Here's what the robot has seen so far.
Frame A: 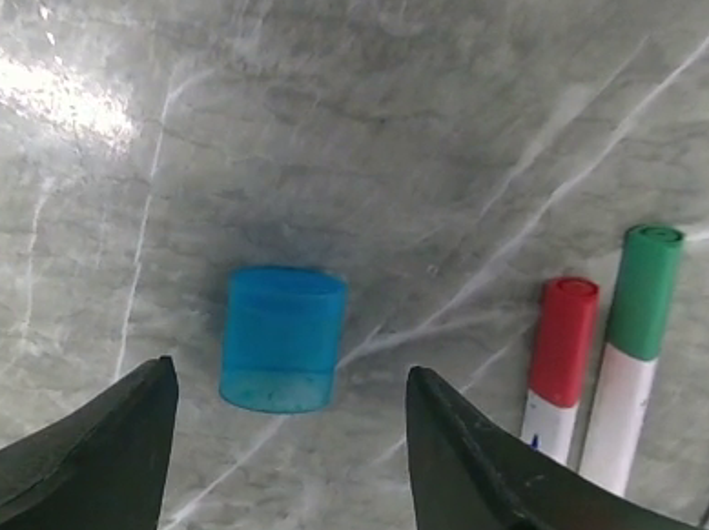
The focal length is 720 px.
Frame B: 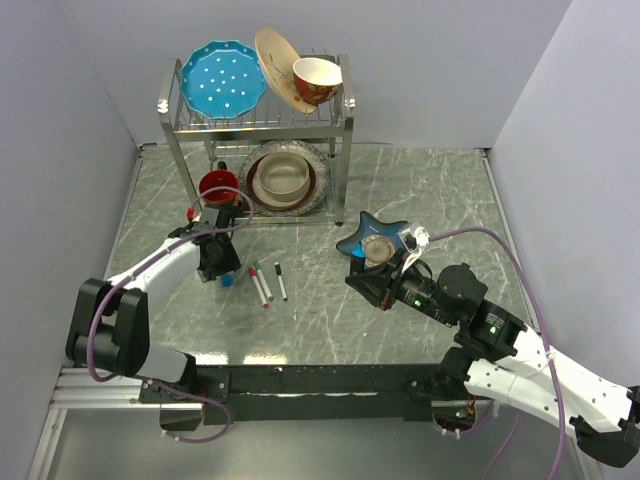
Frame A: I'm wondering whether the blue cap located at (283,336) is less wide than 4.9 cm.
Yes.
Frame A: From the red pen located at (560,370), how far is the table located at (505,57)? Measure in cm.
7.5 cm.
